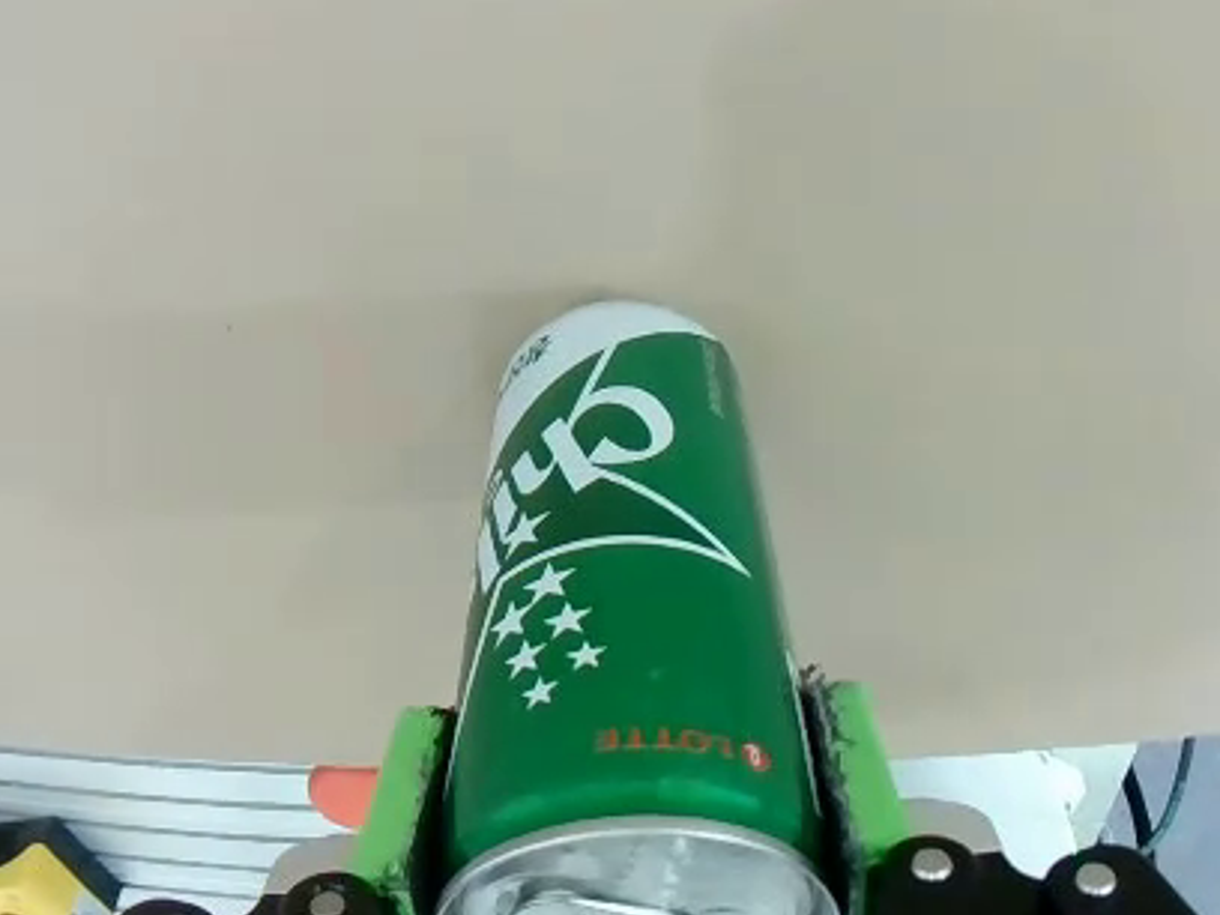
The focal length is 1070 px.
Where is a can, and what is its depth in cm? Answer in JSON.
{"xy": [635, 892], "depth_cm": 11.3}
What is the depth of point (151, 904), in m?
0.098
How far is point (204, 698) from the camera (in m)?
0.287
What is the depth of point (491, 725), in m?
0.124
